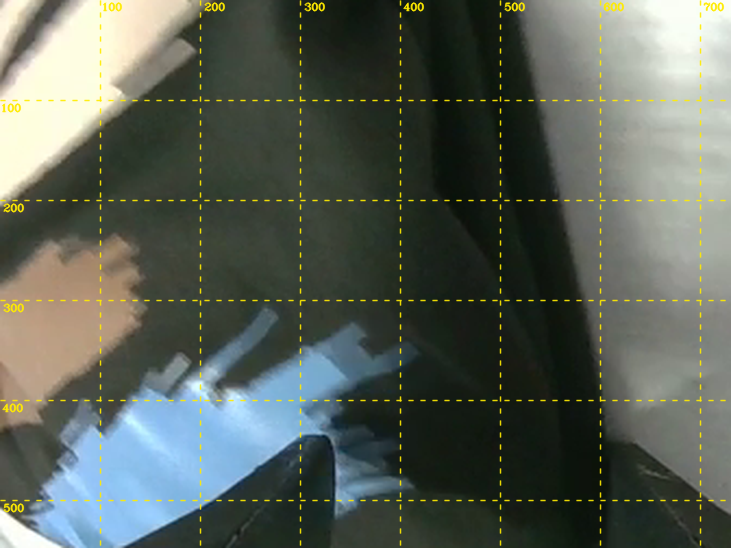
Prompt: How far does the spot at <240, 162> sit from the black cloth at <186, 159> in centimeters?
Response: Roughly 1.2cm.

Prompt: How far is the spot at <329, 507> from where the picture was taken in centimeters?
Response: Roughly 14.5cm.

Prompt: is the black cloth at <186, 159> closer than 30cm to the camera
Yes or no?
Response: Yes.

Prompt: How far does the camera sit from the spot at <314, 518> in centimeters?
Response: Roughly 13.2cm.

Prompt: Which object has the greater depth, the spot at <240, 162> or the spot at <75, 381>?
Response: The spot at <75, 381>.

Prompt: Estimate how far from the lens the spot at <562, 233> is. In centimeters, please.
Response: Roughly 12.6cm.

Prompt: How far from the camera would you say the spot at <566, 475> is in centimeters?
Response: Roughly 13.4cm.

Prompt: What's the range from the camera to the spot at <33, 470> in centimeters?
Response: Roughly 22.9cm.

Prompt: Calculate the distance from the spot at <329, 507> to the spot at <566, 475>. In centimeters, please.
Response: Roughly 4.1cm.

